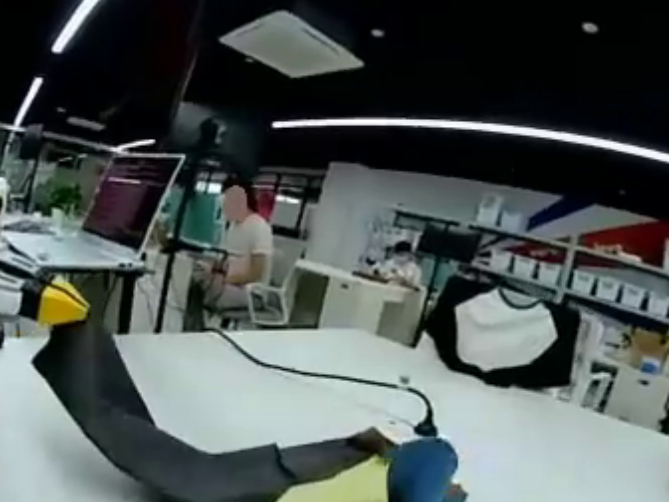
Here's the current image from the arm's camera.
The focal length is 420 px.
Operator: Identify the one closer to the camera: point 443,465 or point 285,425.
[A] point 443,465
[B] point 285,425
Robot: A
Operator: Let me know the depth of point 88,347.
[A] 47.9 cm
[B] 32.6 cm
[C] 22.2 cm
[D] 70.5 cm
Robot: B
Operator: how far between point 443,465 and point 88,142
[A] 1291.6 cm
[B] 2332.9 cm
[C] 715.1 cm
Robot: C
